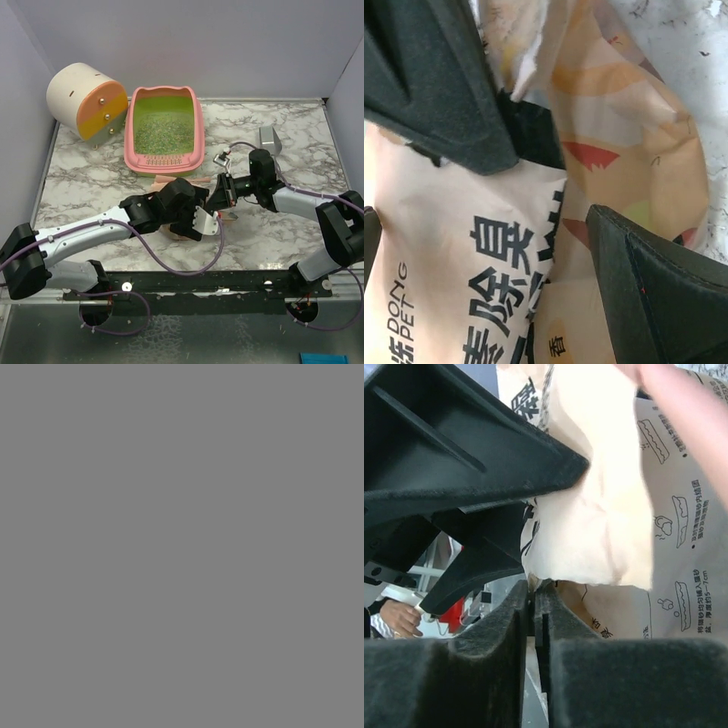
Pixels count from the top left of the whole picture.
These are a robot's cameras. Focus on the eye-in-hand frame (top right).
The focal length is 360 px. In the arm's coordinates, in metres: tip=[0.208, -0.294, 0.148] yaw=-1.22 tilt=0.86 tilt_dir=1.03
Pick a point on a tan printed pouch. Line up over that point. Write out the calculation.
Tan printed pouch: at (470, 256)
Where the gripper would land: (483, 214)
Offset right in the picture ≈ 0.016 m (measured in the arm's xy plane; from this camera angle, the point appears left of the landing spot)
Offset up in the picture ≈ -0.004 m
Picture right, in the arm's axes = (cos(yaw), sin(yaw)) = (cos(-1.22), sin(-1.22)) = (0.344, -0.939)
Picture up, in the arm's axes = (-sin(yaw), cos(yaw)) = (0.939, 0.344)
Move = offset right × picture right + offset up × picture up = 0.016 × (0.344, -0.939) + (-0.004) × (0.939, 0.344) = (0.002, -0.016) m
Target = tip + move = (0.208, -0.294) + (0.002, -0.016) = (0.210, -0.310) m
Distance to move = √(0.002² + (-0.016)²) = 0.016 m
Lined up already (within 0.02 m)? 0.016 < 0.02, so yes
